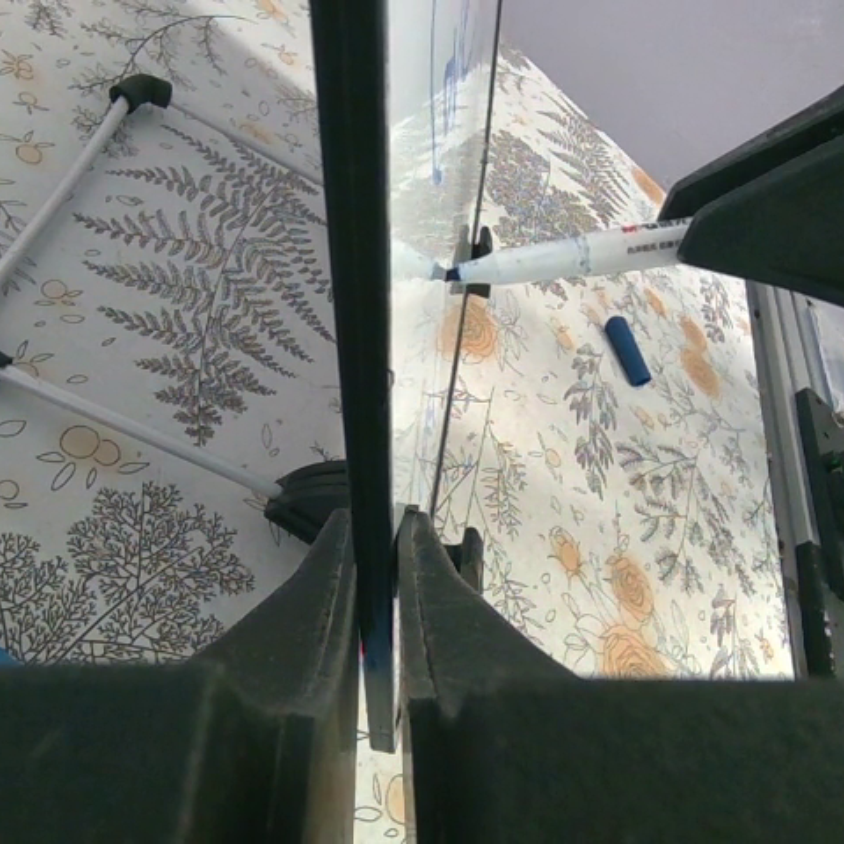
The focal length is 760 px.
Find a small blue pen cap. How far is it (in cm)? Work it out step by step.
Position in the image: (619, 333)
Endpoints: (612, 317), (643, 384)
Span in the image = √((643 − 612)² + (384 − 317)²) = 74 px
Actual span ≈ 4.5 cm
Distance from the camera = focal length × actual span ÷ span in the image = 760 × 4.5 ÷ 74 = 46.2 cm
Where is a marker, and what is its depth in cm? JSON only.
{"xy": [633, 247], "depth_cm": 17.5}
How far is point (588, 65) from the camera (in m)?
0.677
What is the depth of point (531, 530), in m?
0.307
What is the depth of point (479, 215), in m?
0.424
